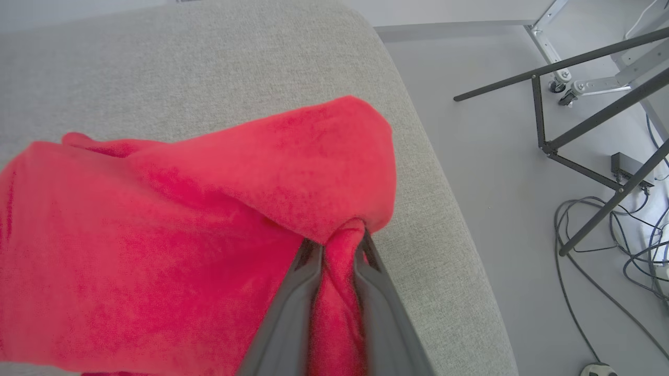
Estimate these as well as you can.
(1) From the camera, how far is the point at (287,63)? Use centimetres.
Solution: I'd estimate 25.8 centimetres.
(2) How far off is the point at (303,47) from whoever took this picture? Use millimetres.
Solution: About 273 millimetres from the camera.
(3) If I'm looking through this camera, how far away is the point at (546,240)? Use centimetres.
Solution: The depth is 80.1 centimetres.
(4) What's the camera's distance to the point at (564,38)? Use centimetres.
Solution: Looks like 109.7 centimetres.
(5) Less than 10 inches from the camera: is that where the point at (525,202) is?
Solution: No.
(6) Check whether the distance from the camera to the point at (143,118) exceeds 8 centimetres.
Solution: Yes.
